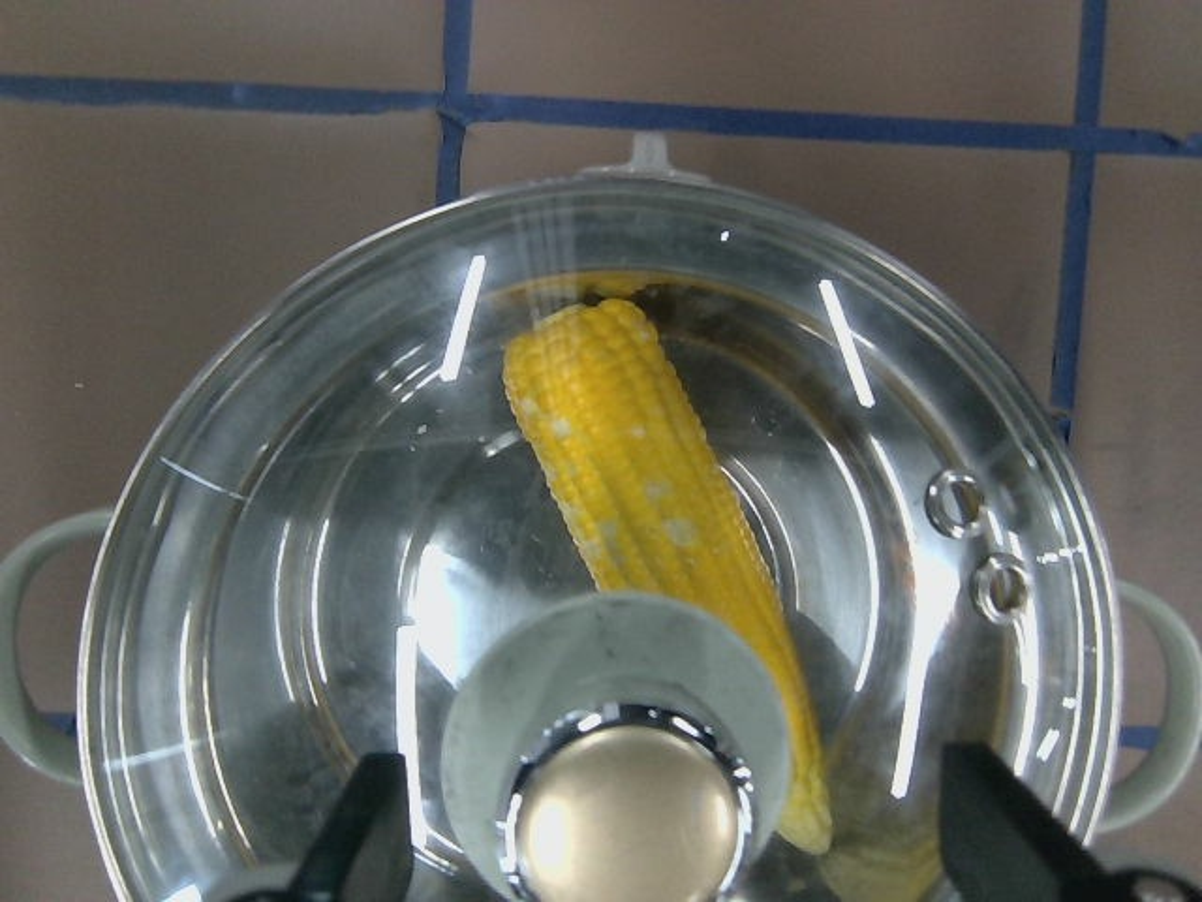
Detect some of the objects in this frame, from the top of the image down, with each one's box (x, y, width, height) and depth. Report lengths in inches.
- silver metal pot: [0, 167, 1200, 733]; 10.1 in
- yellow corn cob: [503, 299, 327, 554]; 9.3 in

